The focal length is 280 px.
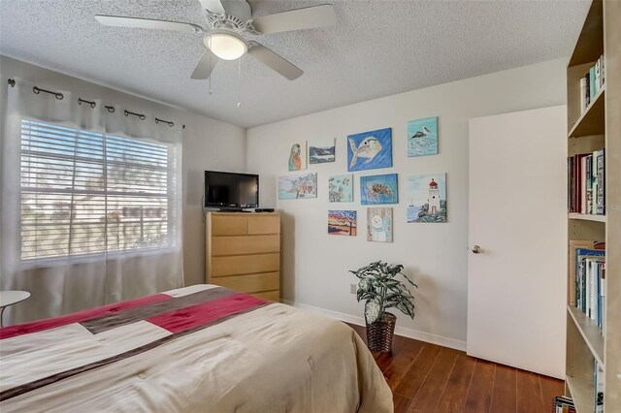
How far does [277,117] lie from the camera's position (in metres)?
3.64

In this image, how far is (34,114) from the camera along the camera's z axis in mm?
2277

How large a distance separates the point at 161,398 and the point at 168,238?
99.3 inches

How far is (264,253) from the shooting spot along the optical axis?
3.45 metres

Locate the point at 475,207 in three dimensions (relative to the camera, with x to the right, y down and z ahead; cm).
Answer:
(139, 1, 236)

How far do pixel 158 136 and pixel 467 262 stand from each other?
3.35m

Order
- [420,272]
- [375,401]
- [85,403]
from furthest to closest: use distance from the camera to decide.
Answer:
[420,272], [375,401], [85,403]

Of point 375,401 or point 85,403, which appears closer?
point 85,403

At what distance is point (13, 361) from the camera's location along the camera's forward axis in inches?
42.1

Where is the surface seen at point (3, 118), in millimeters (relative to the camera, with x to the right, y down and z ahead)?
(-2365, -676, 2160)

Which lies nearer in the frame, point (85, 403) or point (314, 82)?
point (85, 403)

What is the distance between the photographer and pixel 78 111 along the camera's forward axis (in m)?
2.51

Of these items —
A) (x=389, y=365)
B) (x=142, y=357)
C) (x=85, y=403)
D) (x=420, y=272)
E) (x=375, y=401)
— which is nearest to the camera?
(x=85, y=403)

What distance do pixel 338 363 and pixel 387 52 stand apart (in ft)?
6.91

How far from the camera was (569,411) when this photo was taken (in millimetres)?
1333

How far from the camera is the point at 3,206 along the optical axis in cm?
212

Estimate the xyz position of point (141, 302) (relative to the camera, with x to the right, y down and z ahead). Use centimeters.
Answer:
(-106, 60, 175)

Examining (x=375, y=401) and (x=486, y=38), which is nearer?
(x=375, y=401)

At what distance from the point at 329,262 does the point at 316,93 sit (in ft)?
6.18

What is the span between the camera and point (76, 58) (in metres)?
2.22

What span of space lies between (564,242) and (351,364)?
1829mm

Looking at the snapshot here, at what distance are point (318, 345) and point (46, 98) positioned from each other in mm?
2927

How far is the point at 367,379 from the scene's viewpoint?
1.48m
